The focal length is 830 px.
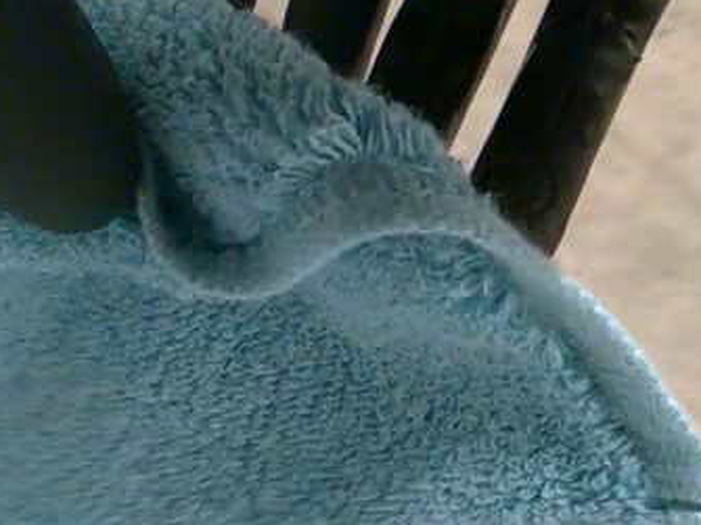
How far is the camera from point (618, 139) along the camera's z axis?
61.3 cm

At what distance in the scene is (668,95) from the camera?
23.58 inches

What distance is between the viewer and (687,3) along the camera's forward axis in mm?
584

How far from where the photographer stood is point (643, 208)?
61.6 cm

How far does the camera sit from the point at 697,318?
620 mm
